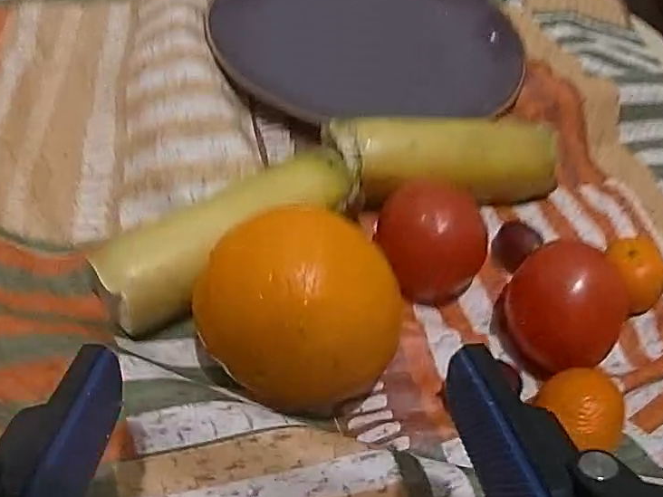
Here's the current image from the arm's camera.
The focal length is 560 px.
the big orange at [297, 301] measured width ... 6.4 cm
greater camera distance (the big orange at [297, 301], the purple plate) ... The purple plate
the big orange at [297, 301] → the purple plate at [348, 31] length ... 22.8 cm
